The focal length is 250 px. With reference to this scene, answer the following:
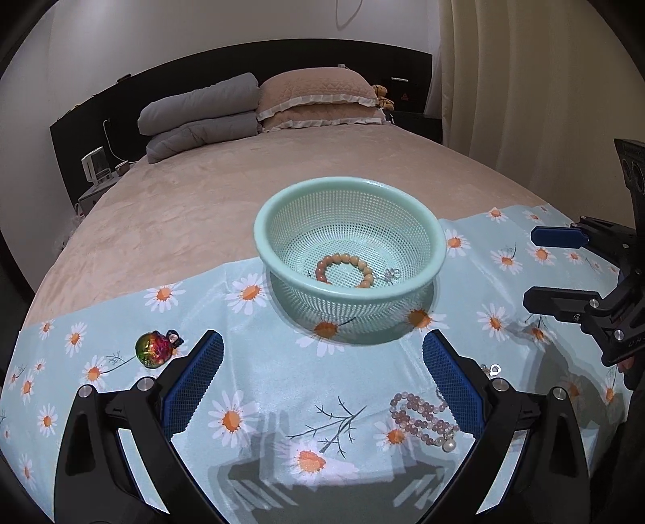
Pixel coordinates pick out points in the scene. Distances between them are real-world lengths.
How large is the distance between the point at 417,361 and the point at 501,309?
14.4cm

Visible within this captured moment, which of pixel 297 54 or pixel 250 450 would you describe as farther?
pixel 297 54

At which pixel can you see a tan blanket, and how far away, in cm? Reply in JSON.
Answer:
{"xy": [242, 190], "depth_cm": 52.4}

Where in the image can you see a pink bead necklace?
[421,415]

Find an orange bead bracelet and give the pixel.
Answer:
(343, 269)

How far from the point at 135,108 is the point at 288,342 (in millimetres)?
1771

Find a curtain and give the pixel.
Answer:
[524,81]

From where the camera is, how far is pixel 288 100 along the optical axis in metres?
1.058

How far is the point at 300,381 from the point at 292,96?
4.189ft

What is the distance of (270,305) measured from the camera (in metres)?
0.265

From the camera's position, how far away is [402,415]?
0.585 feet

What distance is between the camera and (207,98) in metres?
0.889

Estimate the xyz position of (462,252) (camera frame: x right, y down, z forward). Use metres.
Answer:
(0.210, -0.014, 0.327)

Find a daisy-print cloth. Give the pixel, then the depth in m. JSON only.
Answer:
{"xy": [262, 387], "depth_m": 0.198}

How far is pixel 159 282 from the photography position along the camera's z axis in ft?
0.992

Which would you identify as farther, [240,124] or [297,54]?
[297,54]

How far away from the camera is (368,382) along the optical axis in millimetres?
204

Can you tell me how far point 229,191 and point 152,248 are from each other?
0.224m

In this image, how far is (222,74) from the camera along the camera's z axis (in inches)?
43.82

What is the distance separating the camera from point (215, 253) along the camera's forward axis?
0.344m

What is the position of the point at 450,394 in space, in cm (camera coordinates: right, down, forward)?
(4.9, 5.0, 7.6)

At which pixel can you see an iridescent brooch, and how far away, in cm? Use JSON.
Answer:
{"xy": [155, 349], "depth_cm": 21.2}

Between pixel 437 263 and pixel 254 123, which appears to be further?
pixel 254 123
